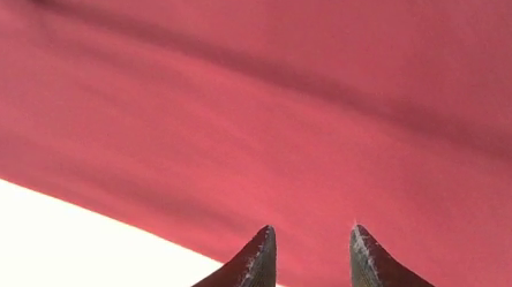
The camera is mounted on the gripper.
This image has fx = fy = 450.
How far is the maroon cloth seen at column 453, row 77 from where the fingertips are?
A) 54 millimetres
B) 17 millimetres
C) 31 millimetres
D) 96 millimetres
D) 96 millimetres
